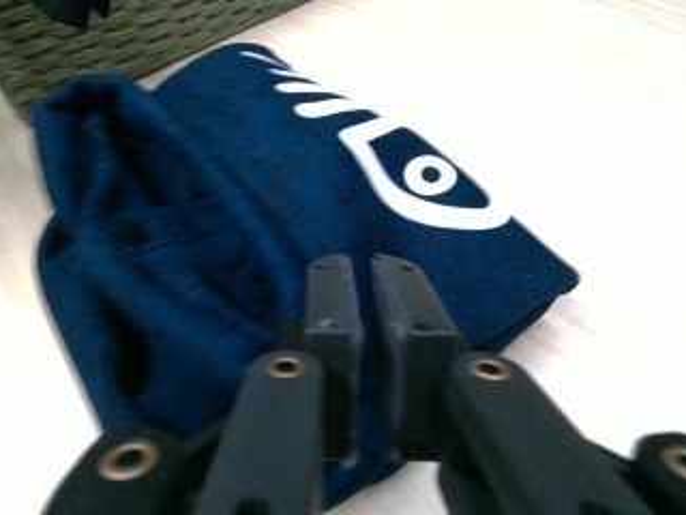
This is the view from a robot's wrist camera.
The estimated depth of the point at (232, 363) from the camera is 131 mm.
In this photo, of the point at (494, 337) and the point at (575, 84), the one closer to the camera is the point at (494, 337).
From the viewpoint of this photo, the point at (466, 256) is 177 mm away.
The camera is separated from the point at (138, 410) by 148 mm.
Relative to the camera, the point at (631, 108) sits at a depth of 292 mm.
Measured in 3D, the distance from the point at (466, 256) to the point at (631, 108) is 194 mm.
